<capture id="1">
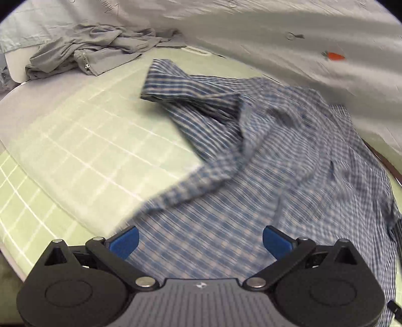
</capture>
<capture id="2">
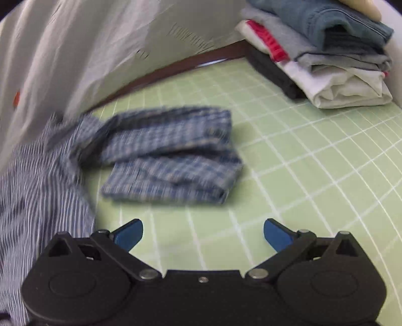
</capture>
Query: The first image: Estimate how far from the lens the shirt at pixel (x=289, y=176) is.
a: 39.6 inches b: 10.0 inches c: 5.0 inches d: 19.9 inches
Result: b
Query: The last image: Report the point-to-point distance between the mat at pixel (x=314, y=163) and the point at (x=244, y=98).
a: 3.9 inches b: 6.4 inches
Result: b
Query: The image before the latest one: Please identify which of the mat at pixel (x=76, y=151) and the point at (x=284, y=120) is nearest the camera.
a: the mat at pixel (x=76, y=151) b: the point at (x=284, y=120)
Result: a
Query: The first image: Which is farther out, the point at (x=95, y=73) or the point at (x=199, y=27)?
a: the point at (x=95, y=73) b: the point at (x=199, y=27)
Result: b
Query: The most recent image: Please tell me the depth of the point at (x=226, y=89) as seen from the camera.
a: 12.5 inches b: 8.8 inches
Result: a
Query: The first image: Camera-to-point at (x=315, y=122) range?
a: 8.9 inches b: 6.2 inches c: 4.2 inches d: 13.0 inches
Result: d
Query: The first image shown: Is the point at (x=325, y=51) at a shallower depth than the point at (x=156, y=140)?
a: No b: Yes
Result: a
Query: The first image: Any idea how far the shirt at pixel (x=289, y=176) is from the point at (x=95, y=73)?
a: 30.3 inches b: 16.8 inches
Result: b
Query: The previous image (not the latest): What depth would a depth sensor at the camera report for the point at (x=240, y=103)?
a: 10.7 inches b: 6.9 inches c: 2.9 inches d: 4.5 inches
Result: a
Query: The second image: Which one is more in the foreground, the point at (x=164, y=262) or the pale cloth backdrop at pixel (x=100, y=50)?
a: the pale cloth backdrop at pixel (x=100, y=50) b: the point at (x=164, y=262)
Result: b
